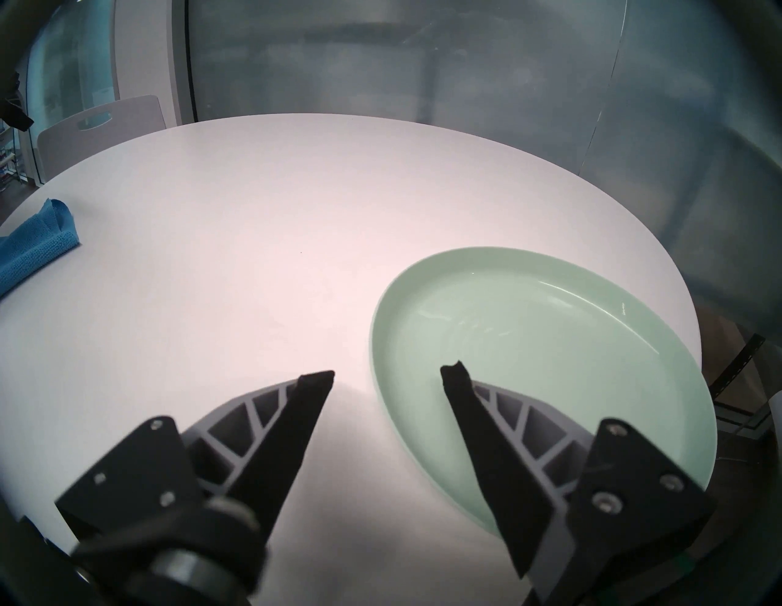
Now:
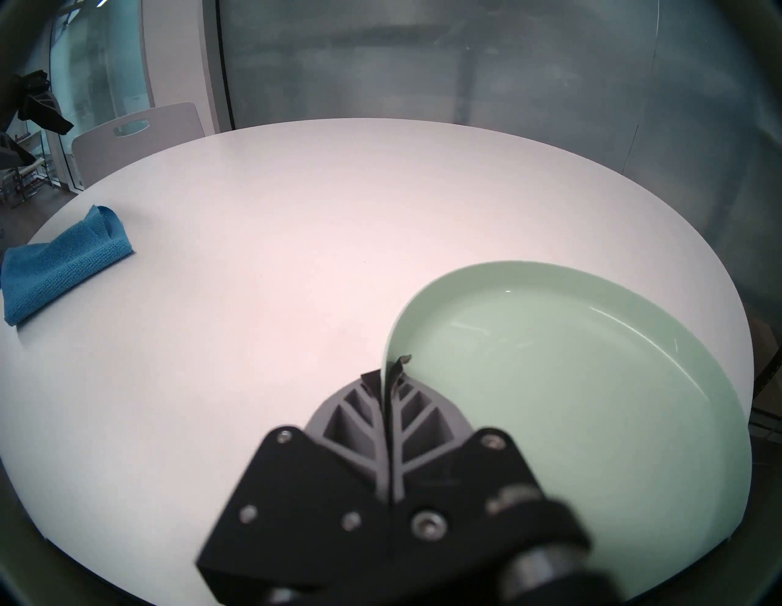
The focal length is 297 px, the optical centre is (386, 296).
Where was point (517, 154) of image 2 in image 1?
[477, 153]
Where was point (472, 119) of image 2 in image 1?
[434, 119]
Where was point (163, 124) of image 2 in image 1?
[126, 117]
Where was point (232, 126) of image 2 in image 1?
[195, 119]
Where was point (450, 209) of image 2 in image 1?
[404, 204]
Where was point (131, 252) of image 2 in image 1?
[77, 244]
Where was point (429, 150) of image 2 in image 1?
[389, 147]
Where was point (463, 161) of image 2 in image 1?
[423, 158]
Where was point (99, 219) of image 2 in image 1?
[51, 212]
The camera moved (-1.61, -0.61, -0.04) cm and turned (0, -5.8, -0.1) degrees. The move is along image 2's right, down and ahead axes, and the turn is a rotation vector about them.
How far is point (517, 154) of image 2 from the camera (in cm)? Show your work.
Match in image 1: (477, 153)
Lens distortion: small
With the camera's turn undone = (477, 153) rotated by (0, 5.8, 0.1) degrees = (511, 148)
Parallax in x = 511 - 517 = -6 px, too small to triangulate
Depth ≈ 50.2 cm
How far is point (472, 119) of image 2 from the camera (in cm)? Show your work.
Match in image 1: (434, 119)
Lens distortion: too large to triangulate
Depth ≈ 77.0 cm
